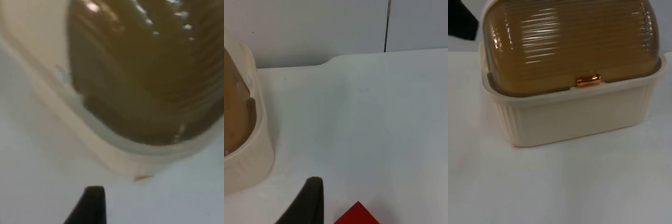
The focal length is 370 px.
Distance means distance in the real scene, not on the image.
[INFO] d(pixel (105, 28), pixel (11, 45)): 10 centimetres.
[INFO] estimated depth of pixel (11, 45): 33 centimetres.
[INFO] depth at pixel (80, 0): 26 centimetres.
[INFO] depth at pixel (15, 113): 45 centimetres.
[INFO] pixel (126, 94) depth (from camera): 30 centimetres.
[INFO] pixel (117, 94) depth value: 30 centimetres.
